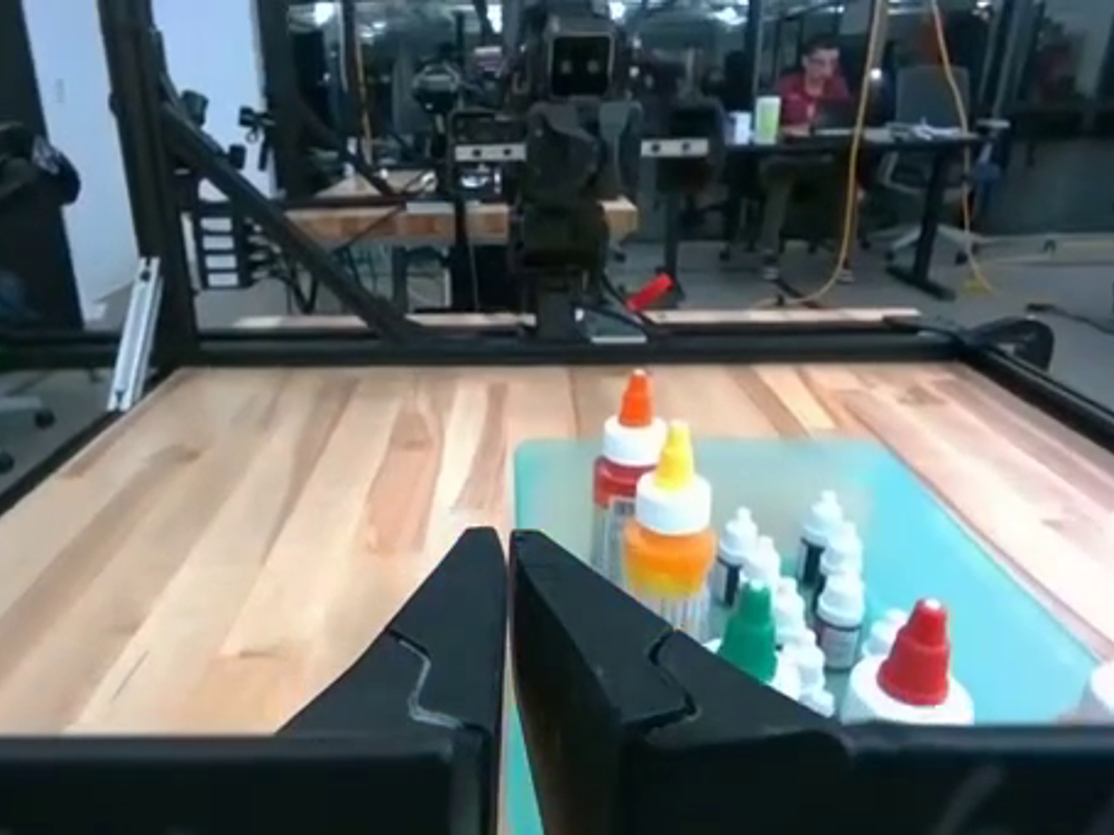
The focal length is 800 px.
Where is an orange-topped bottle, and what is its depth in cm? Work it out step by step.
Location: (672, 539)
Opposite edges: (629, 523), (712, 532)
Size in the image = √((712 - 629)² + (532 - 523)²) = 83 px
True size ≈ 3.0 cm
Distance = focal length × true size / size in the image = 800 × 3.0 / 83 = 28.9 cm
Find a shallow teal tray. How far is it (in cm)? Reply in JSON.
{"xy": [1019, 659], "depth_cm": 28.3}
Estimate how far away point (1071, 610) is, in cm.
37.7
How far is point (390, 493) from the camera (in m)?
0.517
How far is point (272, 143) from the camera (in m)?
2.423
